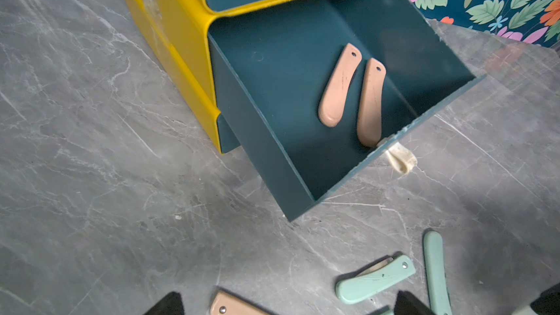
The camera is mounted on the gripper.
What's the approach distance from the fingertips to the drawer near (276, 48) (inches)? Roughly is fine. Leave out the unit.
7

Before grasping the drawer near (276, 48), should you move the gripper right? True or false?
False.

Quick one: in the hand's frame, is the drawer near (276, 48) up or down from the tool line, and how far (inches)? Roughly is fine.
up by 4

